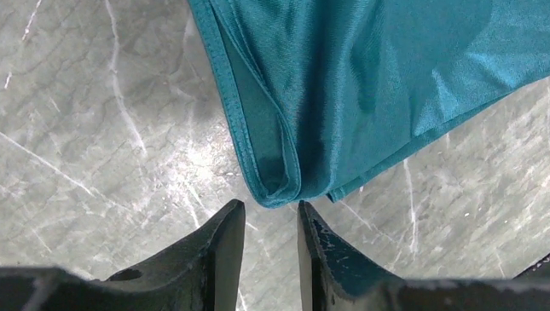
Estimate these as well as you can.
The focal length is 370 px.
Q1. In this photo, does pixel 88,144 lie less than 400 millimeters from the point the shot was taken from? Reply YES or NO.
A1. YES

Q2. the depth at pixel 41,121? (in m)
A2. 0.163 meters

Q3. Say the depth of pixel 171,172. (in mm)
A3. 190 millimeters

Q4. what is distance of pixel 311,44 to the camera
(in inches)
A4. 6.9 inches

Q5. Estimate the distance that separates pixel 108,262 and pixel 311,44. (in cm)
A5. 16.0 centimeters

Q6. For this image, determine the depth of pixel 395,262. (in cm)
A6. 27.1 centimeters

